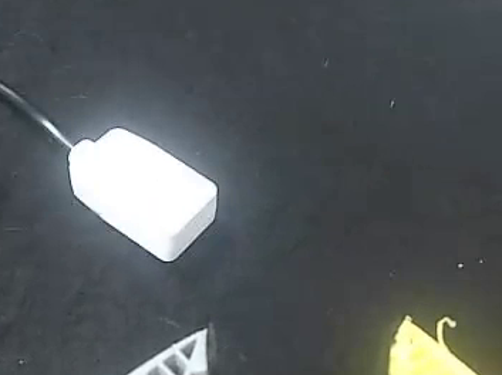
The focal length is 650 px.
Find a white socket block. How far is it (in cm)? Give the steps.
Position in the image: (142, 189)
Edge pixels: (75, 145), (201, 231)
Size in the image = sqrt((201 - 75)^2 + (231 - 145)^2) = 153 px
Actual size: about 5.6 cm
Distance = focal length * actual size / size in the image = 650 * 5.6 / 153 = 23.8 cm
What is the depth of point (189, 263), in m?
0.236
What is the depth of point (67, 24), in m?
0.297
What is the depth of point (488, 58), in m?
0.328
